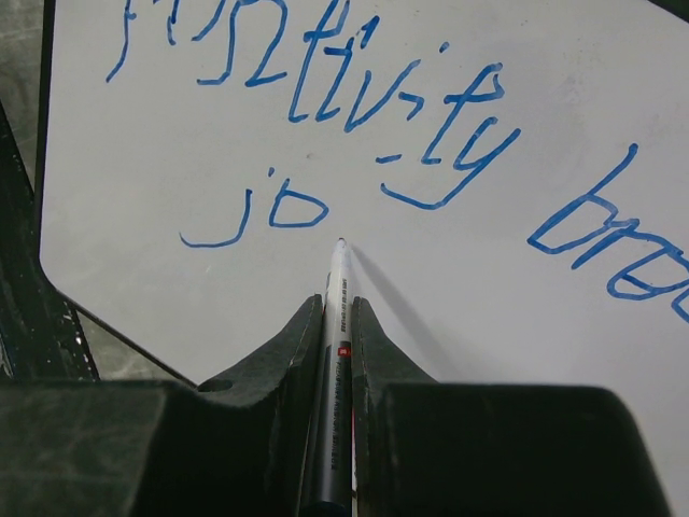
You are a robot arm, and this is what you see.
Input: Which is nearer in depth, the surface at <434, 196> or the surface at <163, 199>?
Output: The surface at <434, 196>.
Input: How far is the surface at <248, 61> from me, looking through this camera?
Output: 0.183 m.
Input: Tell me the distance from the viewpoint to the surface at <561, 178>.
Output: 0.162 m.
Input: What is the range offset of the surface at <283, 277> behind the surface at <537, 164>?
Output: 0.058 m.
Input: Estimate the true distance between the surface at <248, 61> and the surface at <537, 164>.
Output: 0.127 m.
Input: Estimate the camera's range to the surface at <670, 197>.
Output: 0.153 m.
